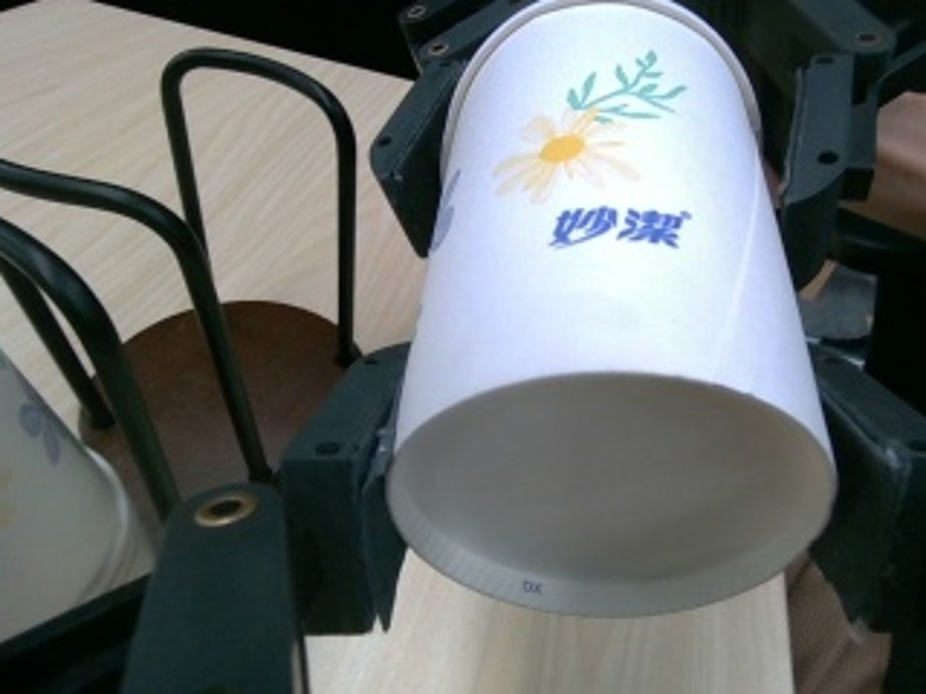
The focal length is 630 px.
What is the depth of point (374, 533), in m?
0.072
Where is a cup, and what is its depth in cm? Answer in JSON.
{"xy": [609, 478], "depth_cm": 6.8}
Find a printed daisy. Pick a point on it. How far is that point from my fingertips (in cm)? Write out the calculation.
Where the fingertips would meet: at (589, 388), depth ≈ 11.4 cm
Printed daisy: at (571, 154), depth ≈ 7.5 cm
Forward = object depth - fingertip depth = 7.5 - 11.4 = -3.9 cm
Right of the fingertips ≈ -0.5 cm
Down from the fingertips ≈ -3.0 cm
Total distance = √(forward² + right² + down²) = √((-3.9)² + (-0.5)² + (-3.0)²) = 4.9 cm
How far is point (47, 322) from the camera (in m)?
0.195
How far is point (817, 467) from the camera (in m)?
0.062
